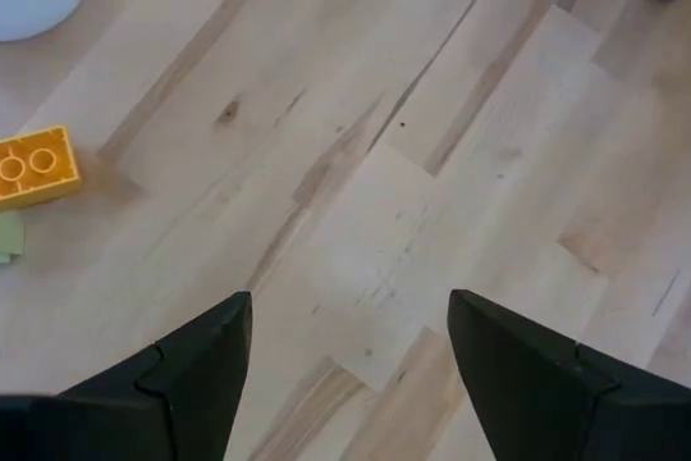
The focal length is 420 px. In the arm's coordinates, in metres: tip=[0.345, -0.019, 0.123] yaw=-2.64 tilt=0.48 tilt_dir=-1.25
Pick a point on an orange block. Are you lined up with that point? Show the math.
Orange block: pixel (10, 168)
Where the gripper would land: (312, 295)
Error right in the image ≈ -0.165 m
Error up in the image ≈ 0.069 m
Image right, in the arm's axes = (cos(yaw), sin(yaw)) = (cos(-2.64), sin(-2.64)) = (-0.877, -0.481)
Image up, in the arm's axes = (-sin(yaw), cos(yaw)) = (0.481, -0.877)
Move = error right * image right + error up * image up = -0.165 * (-0.877, -0.481) + 0.069 * (0.481, -0.877) = (0.178, 0.019) m
Target = tip + move = (0.345, -0.019) + (0.178, 0.019) = (0.523, 0.000) m
Length of the move = sqrt(0.178^2 + 0.019^2) = 0.179 m
Lined up (within 0.02 m)? 0.179 >= 0.02, so no
